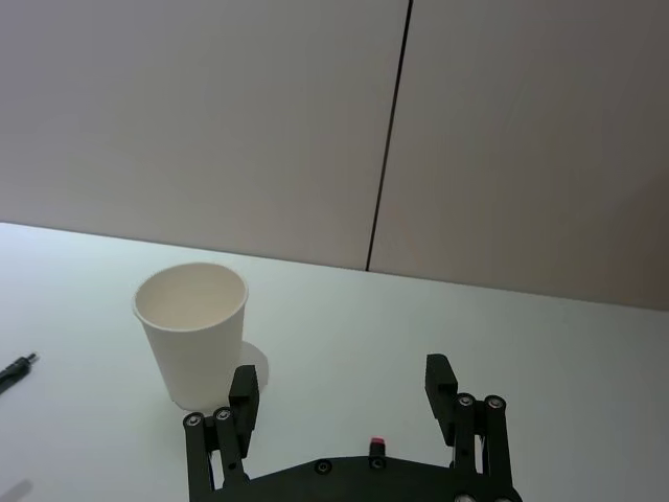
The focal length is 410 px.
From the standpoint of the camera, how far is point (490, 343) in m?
0.47

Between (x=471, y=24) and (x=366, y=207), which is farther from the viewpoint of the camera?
(x=366, y=207)

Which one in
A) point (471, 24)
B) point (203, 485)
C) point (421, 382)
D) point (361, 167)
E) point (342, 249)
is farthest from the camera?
point (342, 249)

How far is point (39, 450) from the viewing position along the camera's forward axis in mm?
345

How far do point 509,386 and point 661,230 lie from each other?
0.25 metres

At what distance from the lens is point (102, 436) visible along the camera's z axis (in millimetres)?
357

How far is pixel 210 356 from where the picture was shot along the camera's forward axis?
1.039 ft

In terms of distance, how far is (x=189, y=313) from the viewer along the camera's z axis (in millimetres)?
364

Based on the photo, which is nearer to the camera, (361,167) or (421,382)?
(421,382)

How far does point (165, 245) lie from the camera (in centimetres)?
57.0

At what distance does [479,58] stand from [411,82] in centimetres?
6.7

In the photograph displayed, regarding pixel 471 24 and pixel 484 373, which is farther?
pixel 484 373

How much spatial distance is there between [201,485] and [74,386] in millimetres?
345

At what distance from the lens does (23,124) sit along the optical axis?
1.631ft

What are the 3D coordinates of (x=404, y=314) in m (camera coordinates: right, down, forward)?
(0.086, 0.076, 0.497)

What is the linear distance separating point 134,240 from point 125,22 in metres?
0.28

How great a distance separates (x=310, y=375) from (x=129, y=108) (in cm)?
36.3

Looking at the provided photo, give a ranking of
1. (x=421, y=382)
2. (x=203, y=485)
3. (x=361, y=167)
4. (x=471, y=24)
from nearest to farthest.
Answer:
(x=203, y=485) < (x=471, y=24) < (x=421, y=382) < (x=361, y=167)

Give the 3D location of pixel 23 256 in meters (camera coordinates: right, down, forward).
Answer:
(-0.397, 0.007, 0.524)

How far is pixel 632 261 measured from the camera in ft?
1.60

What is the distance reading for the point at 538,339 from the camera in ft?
1.58

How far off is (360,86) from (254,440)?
35.6cm

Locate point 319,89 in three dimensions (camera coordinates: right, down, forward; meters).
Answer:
(-0.014, -0.169, 0.429)
